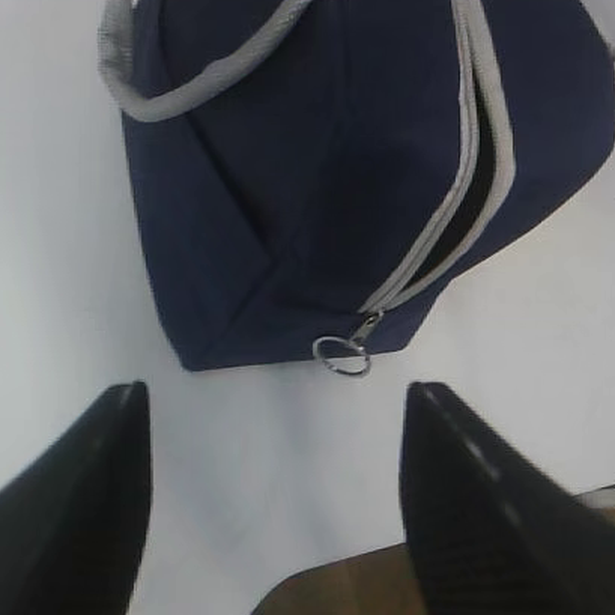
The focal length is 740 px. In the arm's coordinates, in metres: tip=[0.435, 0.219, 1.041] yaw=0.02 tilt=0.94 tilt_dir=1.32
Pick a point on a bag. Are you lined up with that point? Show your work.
Bag: pixel (396, 96)
Going straight down, the gripper lands at: (68, 589)
Gap right in the image ≈ 0.048 m
Gap up in the image ≈ 0.112 m
Image right, in the arm's axes = (cos(yaw), sin(yaw)) = (cos(0.02), sin(0.02)) = (1.000, 0.020)
Image up, in the arm's axes = (-sin(yaw), cos(yaw)) = (-0.020, 1.000)
Move = gap right · image right + gap up · image up = 0.048 · (1.000, 0.020) + 0.112 · (-0.020, 1.000) = (0.046, 0.113) m
Target = tip + move = (0.435, 0.219) + (0.046, 0.113) = (0.481, 0.332) m
Length of the move = √(0.046² + 0.113²) = 0.122 m
Lined up (within 0.02 m)? 0.122 ≥ 0.02, so no
